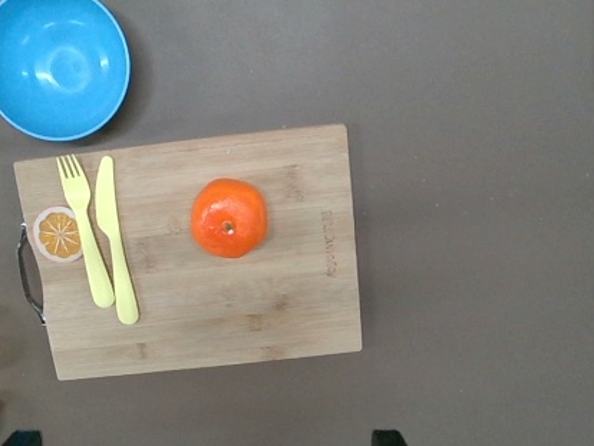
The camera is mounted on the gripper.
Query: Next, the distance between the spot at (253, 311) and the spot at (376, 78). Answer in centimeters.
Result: 26.4 centimetres
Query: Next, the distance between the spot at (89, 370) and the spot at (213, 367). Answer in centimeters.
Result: 13.2 centimetres
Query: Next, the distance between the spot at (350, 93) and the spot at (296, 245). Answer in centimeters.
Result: 15.9 centimetres
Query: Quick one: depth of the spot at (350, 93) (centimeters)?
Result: 55.3 centimetres
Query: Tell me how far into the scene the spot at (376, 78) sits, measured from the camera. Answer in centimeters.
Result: 55.3 centimetres
